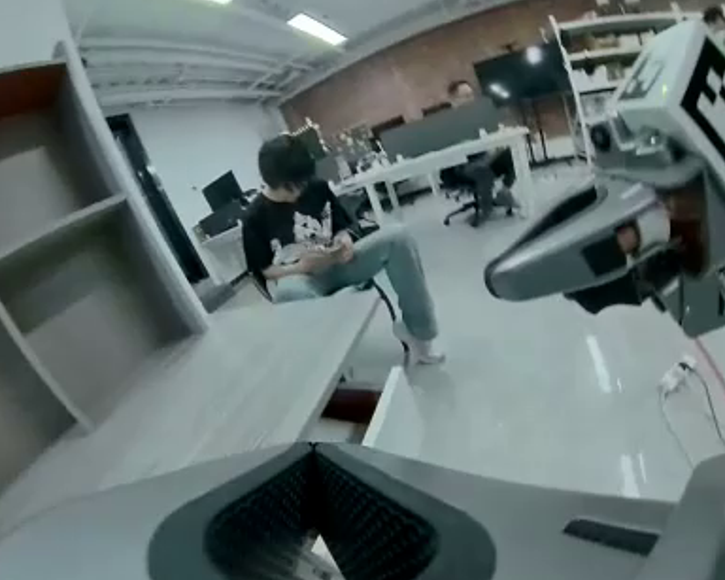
<question>Find the distance between pixel (467, 65) and the camera. (in centimeters) Round it. Answer in a sentence.</question>
<answer>I'd estimate 379 centimeters.</answer>
<question>Seen from the camera, which is farther off, pixel (488, 119) or pixel (580, 322)? Answer in a sentence.</question>
<answer>That's pixel (488, 119).</answer>
<question>Is pixel (212, 187) further away from the camera than pixel (195, 414)? (Y/N)</question>
<answer>Y</answer>
<question>pixel (467, 106) further from lens than pixel (446, 354)
(Y/N)</question>
<answer>Y</answer>
